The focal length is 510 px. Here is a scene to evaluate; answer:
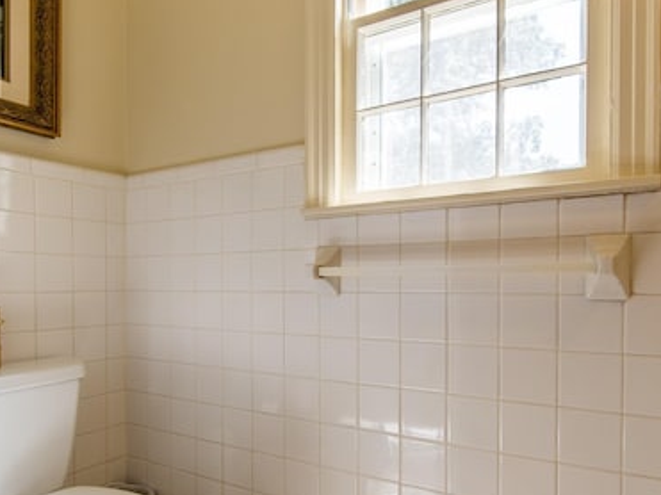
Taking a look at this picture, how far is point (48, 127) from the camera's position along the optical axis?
64.0 inches

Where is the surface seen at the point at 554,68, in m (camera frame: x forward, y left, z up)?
(1.17, -0.50, 0.39)

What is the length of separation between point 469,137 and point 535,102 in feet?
0.53

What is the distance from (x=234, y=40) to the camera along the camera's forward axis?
1.61 meters

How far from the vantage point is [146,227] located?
178 cm

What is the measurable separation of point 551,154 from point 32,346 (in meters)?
1.52

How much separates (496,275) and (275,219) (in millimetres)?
635

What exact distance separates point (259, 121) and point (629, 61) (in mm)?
941

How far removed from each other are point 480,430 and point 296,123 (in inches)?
36.7

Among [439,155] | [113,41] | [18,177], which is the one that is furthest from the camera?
[113,41]

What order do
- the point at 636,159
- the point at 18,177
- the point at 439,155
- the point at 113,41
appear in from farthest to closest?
the point at 113,41
the point at 18,177
the point at 439,155
the point at 636,159

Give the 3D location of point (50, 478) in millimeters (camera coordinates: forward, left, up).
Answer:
(1345, 756, -625)

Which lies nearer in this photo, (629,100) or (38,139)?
(629,100)

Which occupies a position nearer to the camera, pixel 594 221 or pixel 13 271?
pixel 594 221

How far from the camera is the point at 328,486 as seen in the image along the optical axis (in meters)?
1.33

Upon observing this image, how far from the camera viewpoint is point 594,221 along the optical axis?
1055 millimetres

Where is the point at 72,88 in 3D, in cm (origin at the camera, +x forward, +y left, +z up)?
(173, 84, 51)

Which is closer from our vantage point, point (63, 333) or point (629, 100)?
point (629, 100)

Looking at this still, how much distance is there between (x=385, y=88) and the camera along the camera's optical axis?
1.41m

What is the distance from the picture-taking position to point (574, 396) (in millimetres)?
1048

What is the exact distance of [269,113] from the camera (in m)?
1.52

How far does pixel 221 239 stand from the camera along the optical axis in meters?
1.58

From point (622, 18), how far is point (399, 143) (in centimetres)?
54
